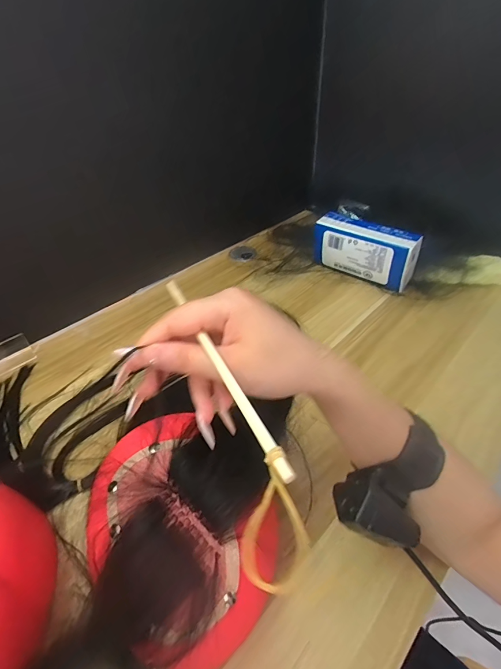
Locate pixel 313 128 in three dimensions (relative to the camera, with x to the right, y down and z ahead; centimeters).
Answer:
(14.7, -47.8, 83.9)

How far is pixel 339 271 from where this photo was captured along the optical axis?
69.1 cm

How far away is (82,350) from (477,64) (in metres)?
0.625

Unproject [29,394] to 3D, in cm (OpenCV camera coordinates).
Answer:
(-30.9, 8.3, 50.4)

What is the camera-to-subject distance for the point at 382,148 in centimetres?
72.0

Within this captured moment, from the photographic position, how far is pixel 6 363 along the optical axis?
0.544 meters

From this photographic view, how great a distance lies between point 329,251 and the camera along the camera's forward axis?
67.8cm

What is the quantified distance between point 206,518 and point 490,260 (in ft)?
2.183

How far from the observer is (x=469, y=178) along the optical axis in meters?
0.540

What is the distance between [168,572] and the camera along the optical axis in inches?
10.04

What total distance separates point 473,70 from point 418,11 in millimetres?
175

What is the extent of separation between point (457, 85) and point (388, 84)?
20.8 cm

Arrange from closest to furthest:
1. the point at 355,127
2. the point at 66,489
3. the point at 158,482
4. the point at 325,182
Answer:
the point at 158,482
the point at 66,489
the point at 355,127
the point at 325,182

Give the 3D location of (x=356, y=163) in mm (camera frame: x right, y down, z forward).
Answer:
(237, -379, 805)

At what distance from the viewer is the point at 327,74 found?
29.24 inches

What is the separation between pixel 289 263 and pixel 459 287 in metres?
0.307

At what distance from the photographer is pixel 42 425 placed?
0.466 metres

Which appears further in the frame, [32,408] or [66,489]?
[32,408]

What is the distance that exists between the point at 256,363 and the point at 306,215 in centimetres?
73.2

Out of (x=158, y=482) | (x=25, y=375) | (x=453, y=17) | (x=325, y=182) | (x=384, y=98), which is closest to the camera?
(x=158, y=482)

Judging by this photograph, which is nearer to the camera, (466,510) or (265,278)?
(466,510)

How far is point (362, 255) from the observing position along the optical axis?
25.09 inches

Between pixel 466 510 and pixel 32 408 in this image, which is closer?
pixel 466 510
